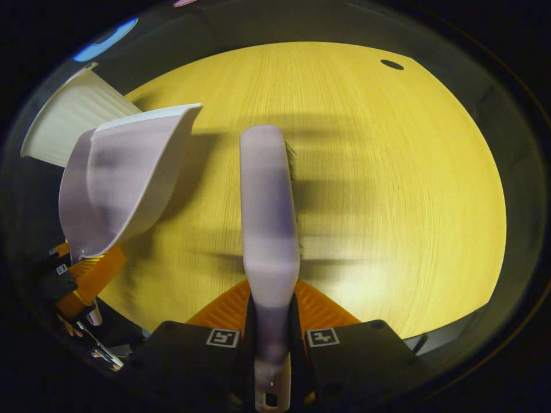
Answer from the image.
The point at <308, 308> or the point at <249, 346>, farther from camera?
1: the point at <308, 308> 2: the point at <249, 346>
1
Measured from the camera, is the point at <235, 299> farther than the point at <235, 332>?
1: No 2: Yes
2
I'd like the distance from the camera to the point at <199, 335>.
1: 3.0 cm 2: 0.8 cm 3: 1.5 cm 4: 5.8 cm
4
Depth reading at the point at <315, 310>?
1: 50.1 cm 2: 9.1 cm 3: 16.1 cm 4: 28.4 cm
2
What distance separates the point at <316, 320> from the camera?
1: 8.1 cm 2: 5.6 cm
1
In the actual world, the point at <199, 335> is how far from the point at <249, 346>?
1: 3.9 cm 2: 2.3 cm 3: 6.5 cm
2
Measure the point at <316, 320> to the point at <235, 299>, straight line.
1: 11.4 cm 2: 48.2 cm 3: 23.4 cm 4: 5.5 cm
4
